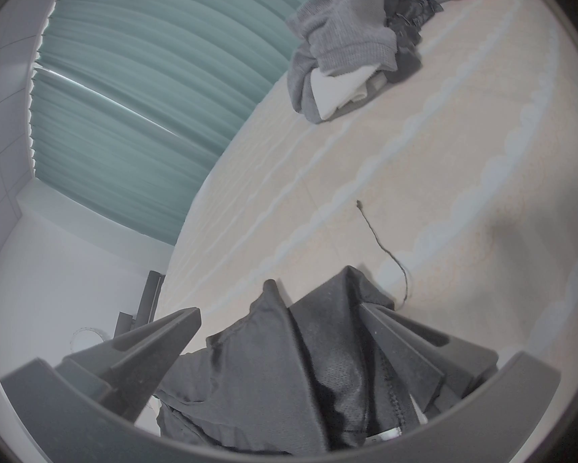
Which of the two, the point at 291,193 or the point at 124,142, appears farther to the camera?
the point at 124,142

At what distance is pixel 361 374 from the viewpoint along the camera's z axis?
3.02 inches

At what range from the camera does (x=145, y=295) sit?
1.693 metres

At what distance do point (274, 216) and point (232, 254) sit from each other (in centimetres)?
10.8

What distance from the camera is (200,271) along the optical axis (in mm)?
390

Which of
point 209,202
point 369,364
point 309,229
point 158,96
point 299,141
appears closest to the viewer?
point 369,364

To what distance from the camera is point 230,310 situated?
0.219 meters

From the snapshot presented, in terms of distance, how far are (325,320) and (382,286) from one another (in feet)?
0.136

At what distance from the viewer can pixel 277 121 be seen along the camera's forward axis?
400mm

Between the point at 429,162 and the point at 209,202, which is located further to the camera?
the point at 209,202

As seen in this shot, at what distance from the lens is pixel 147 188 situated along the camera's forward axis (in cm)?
151.7

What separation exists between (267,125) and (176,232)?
7.388ft

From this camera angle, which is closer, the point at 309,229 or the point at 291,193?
the point at 309,229

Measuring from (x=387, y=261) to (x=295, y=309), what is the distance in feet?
0.246

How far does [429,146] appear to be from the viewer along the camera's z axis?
0.101m

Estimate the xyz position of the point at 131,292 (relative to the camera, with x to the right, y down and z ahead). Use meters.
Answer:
(-1.959, 0.807, 1.642)

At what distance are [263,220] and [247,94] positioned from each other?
1.335m

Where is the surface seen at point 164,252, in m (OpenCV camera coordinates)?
(-1.796, 0.328, 2.160)

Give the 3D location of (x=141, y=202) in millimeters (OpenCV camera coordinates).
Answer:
(-1745, -322, 1635)

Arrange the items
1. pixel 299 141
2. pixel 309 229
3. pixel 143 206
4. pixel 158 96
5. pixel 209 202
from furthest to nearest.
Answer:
pixel 143 206
pixel 158 96
pixel 209 202
pixel 299 141
pixel 309 229

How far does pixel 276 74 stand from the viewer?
3.237ft

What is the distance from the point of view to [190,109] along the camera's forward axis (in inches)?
42.16

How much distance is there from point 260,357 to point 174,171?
185.5 centimetres
